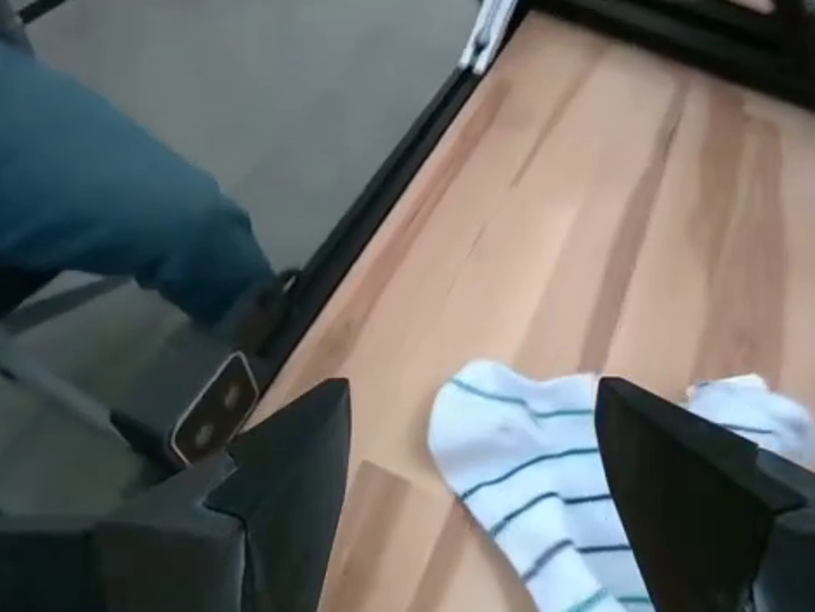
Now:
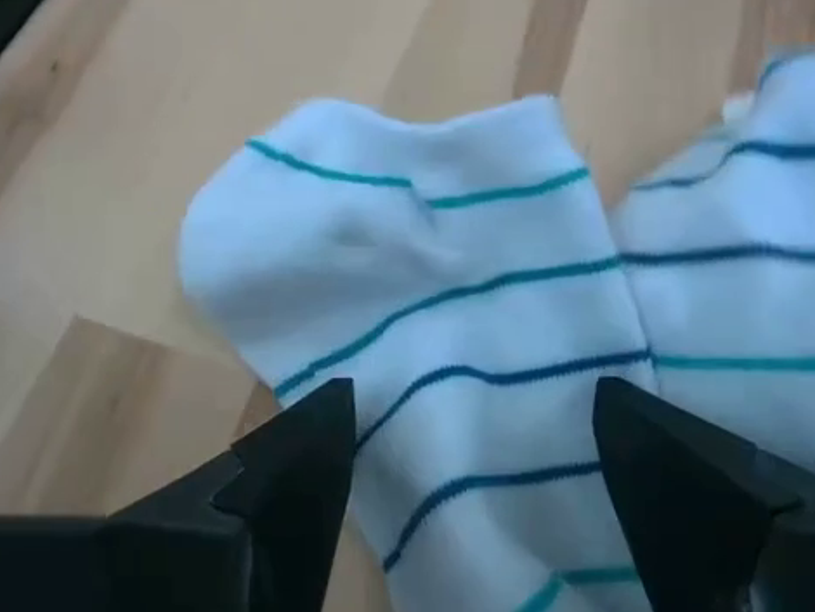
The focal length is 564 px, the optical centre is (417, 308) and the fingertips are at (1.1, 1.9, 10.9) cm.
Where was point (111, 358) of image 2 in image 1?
[380, 486]
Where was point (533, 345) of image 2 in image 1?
[585, 485]
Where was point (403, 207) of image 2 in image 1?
[522, 414]
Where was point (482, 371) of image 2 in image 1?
[562, 496]
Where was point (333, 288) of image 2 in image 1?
[491, 449]
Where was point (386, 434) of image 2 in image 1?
[516, 523]
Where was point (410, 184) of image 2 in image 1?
[525, 403]
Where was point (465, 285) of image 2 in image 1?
[552, 453]
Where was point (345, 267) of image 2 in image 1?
[497, 440]
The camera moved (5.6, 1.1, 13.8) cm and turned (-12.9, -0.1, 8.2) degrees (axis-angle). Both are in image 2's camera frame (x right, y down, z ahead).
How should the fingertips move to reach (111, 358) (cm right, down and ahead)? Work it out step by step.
In image 1: (380, 486)
Lens distortion: small
Corrected for the turn = (380, 486) rotated by (12.9, 0.1, -8.2) degrees = (398, 357)
Parallax in x = 398 - 111 = 287 px
Pixels from centre = 398 - 417 = -19 px
Depth = (focal length · move right - pixels from centre · move ahead) / parallax = (564 · 5.6 - (-19) · 13.8) / 287 = (3158.4 - (-262.2)) / 287 = 3420.6 / 287 = 11.9 cm
Right of the camera = (x - centre x) · depth / focal length = (111 - 417) · 11.9 / 564 = -6.5 cm
Down from the camera = (y - centre y) · depth / focal length = (358 - 308) · 11.9 / 564 = 1.1 cm
From the fingertips = (right, down, depth) - fingertips = (-6.5, 1.1, 11.9) - (1.1, 1.9, 10.9) = (-7.6, -0.8, 1.0) cm
Between the fingers? no
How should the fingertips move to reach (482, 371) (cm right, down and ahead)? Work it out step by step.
In image 1: (562, 496)
Lens distortion: small
Corrected for the turn = (562, 496) rotated by (12.9, 0.1, -8.2) degrees = (572, 342)
Parallax in x = 572 - 482 = 90 px
Pixels from centre = 572 - 417 = 155 px
Depth = (focal length · move right - pixels from centre · move ahead) / parallax = (564 · 5.6 - 155 · 13.8) / 90 = (3158.4 - 2139) / 90 = 1019.4 / 90 = 11.3 cm
Right of the camera = (x - centre x) · depth / focal length = (482 - 417) · 11.3 / 564 = 1.3 cm
Down from the camera = (y - centre y) · depth / focal length = (371 - 308) · 11.3 / 564 = 1.3 cm
From the fingertips = (right, down, depth) - fingertips = (1.3, 1.3, 11.3) - (1.1, 1.9, 10.9) = (0.2, -0.6, 0.4) cm
Between the fingers? maybe
